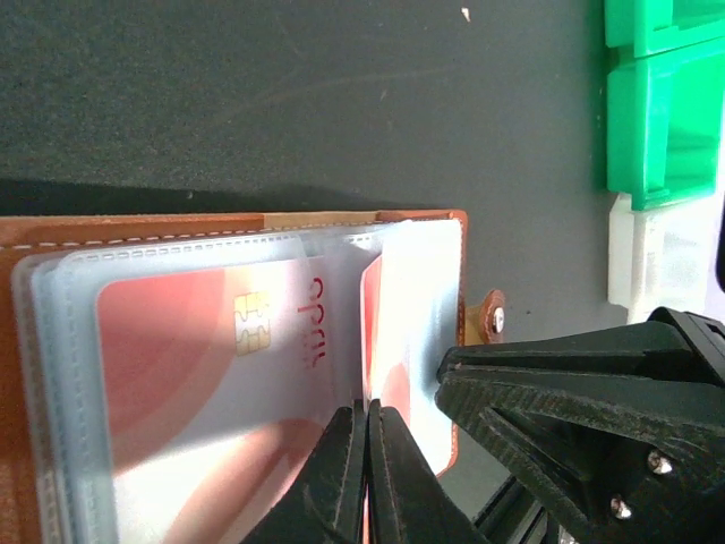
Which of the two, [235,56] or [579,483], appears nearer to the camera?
[235,56]

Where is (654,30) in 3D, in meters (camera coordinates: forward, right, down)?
(0.310, 0.204, -0.173)

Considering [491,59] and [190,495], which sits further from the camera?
[491,59]

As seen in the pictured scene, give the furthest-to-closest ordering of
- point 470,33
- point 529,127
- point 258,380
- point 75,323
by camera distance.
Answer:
point 529,127, point 470,33, point 258,380, point 75,323

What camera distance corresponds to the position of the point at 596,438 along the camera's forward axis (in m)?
0.140

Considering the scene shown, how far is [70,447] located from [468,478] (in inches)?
7.13

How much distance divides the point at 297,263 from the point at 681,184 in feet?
1.341

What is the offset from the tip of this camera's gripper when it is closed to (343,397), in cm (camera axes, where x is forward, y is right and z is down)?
(1.4, -0.5, -0.3)

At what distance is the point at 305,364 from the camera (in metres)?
0.098

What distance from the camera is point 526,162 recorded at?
230 millimetres

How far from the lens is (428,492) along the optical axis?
0.192 ft

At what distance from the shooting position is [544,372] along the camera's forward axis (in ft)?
0.439

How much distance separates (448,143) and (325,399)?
106 mm

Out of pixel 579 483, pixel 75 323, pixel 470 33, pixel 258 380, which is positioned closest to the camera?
pixel 75 323

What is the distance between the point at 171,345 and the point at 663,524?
5.44 inches

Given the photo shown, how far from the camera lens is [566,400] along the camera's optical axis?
0.124 metres

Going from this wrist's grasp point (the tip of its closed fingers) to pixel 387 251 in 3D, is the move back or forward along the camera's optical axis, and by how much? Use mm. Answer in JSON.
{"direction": "forward", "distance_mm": 29}

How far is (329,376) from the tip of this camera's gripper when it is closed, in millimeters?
16

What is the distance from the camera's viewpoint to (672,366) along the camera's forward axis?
14.3cm

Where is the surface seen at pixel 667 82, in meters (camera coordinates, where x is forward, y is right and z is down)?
(0.325, 0.225, -0.143)

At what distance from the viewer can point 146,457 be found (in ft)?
0.238

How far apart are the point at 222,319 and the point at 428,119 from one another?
0.106 meters

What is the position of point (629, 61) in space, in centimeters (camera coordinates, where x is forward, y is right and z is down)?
(33.3, 20.1, -16.2)

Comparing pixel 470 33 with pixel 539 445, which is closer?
pixel 539 445

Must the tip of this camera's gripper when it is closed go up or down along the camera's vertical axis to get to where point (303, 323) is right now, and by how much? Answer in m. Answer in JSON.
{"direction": "up", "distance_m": 0.023}

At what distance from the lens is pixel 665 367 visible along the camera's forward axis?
0.143m
